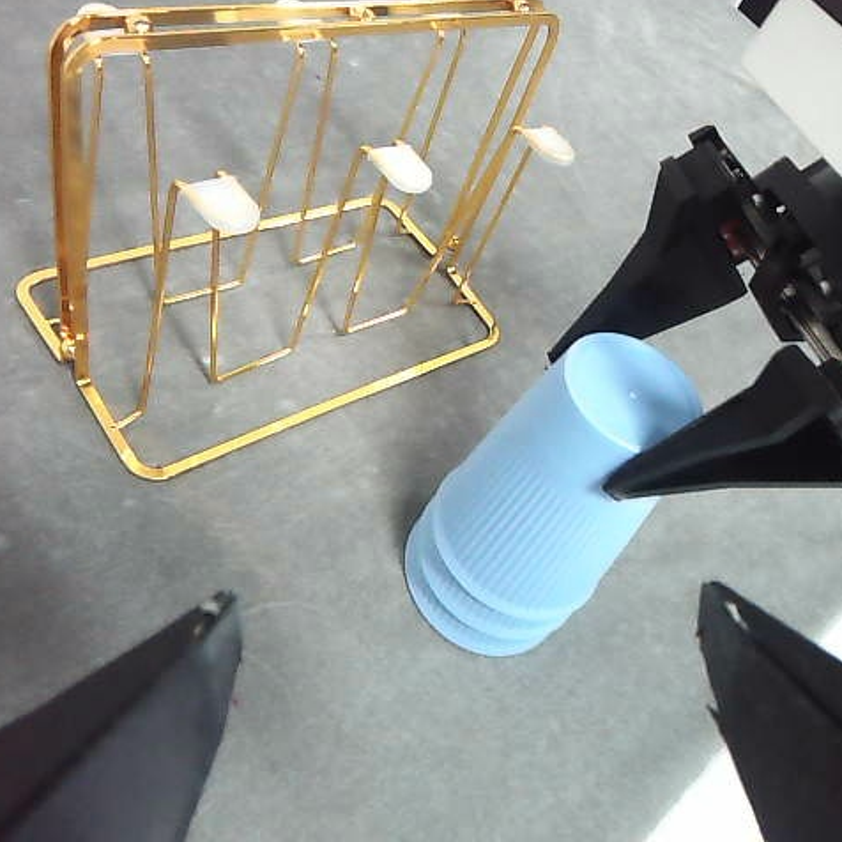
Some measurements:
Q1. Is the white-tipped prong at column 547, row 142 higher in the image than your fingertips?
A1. Yes.

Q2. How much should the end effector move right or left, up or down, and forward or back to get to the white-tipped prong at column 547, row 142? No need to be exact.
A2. 3 cm right, 6 cm up and 27 cm forward.

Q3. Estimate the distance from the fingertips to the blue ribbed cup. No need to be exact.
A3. 19 cm.

